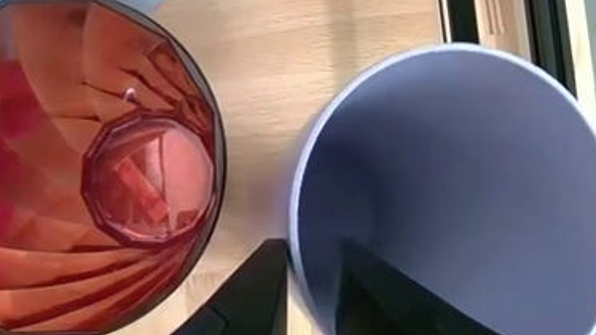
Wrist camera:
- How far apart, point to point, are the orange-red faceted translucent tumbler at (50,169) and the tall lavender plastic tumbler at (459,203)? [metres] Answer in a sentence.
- Measured in 3D, the distance from the orange-red faceted translucent tumbler at (50,169) to the tall lavender plastic tumbler at (459,203) is 0.152 m.
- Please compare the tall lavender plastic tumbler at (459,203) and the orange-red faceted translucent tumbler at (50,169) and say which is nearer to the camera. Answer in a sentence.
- For the tall lavender plastic tumbler at (459,203) versus the orange-red faceted translucent tumbler at (50,169), closer to the camera is the tall lavender plastic tumbler.
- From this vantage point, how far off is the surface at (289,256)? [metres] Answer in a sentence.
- The surface at (289,256) lies at roughly 0.097 m from the camera.
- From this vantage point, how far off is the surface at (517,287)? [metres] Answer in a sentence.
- The camera's distance to the surface at (517,287) comes out to 0.129 m.
